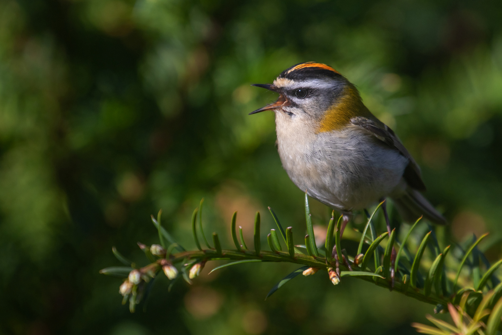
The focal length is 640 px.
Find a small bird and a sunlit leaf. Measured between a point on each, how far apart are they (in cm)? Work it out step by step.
Small bird: at (343, 146), depth ≈ 23.9 cm
Sunlit leaf: at (310, 227), depth ≈ 17.7 cm
Difference in the image plane ≈ 3.0 cm
Depth difference = 23.9 - 17.7 = 6.2 cm
Total distance = sqrt(difference in the image plane^2 + depth difference^2) = sqrt(3.0^2 + 6.2^2) = 6.9 cm
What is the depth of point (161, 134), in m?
0.235
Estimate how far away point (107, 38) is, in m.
0.253
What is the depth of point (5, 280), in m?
0.216
